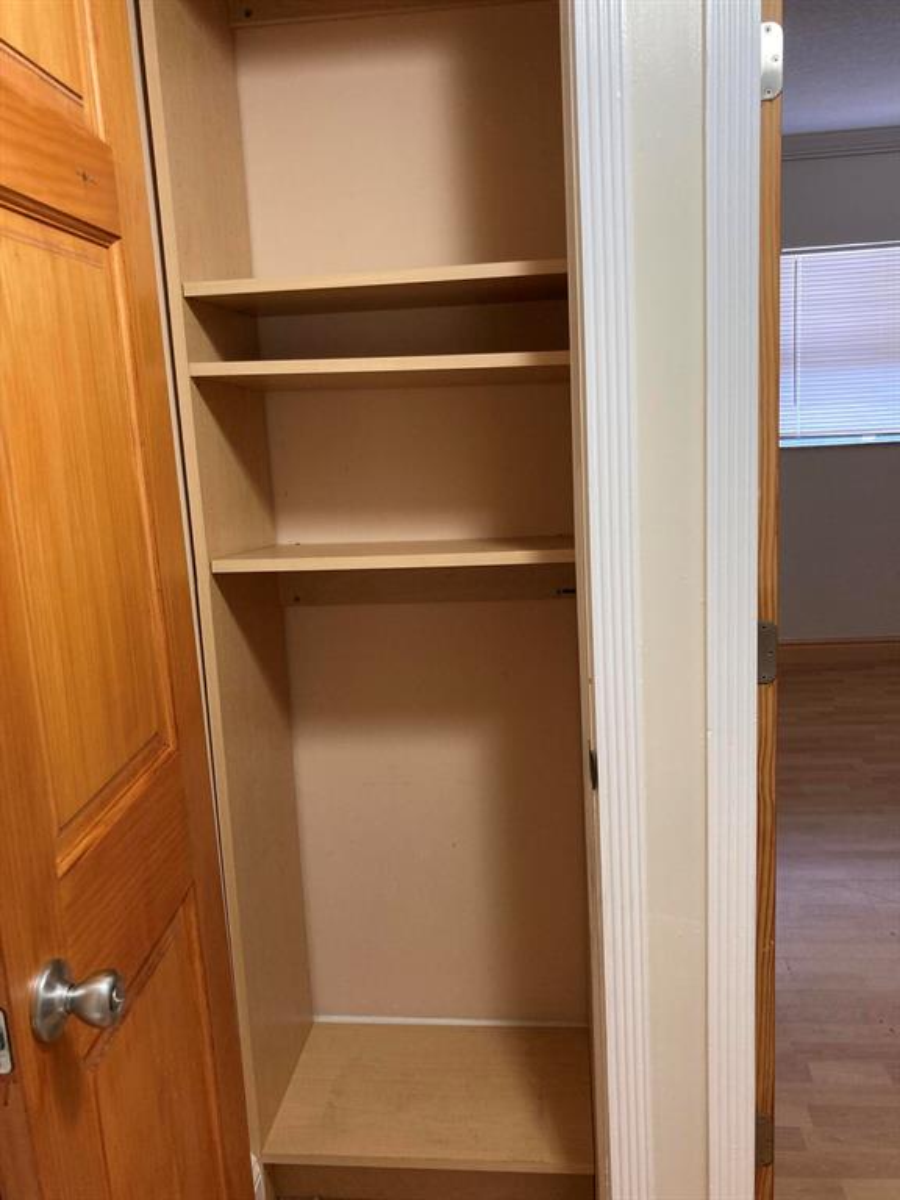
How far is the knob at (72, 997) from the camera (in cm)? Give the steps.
Edges: (30, 1000), (125, 1000)
Physical size ≈ 8.4 cm
Size in pixels = 125 - 30 = 95 px
Focal length ≈ 970 px
Distance from the camera = focal length × physical size / size in pixels = 970 × 8.4 / 95 = 85.8 cm
